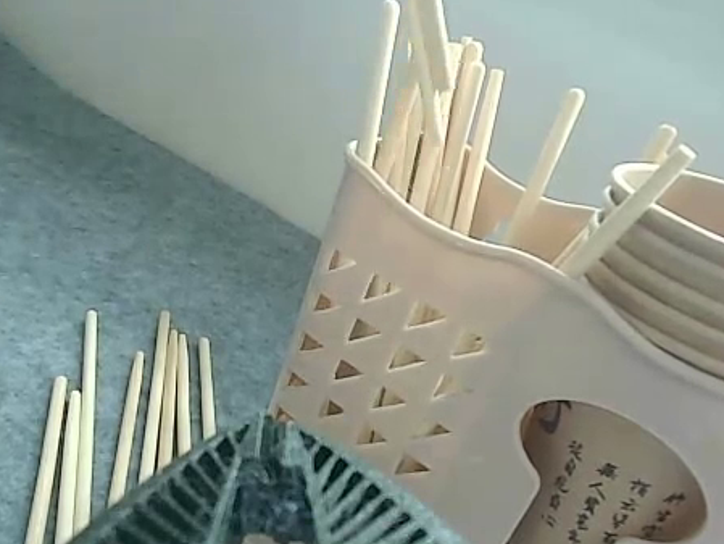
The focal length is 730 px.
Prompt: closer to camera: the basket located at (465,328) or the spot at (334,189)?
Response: basket located at (465,328)

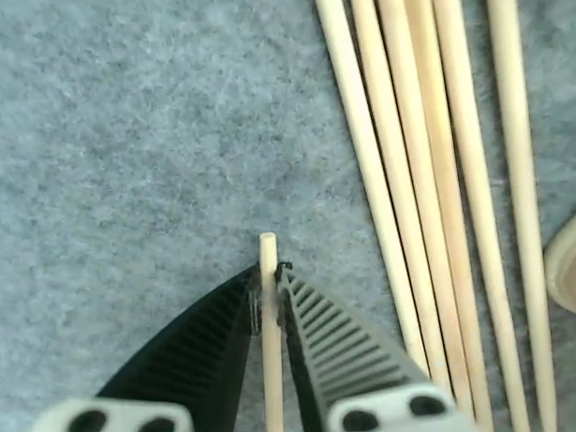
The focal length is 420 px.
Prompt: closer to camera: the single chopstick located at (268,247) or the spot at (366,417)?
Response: spot at (366,417)

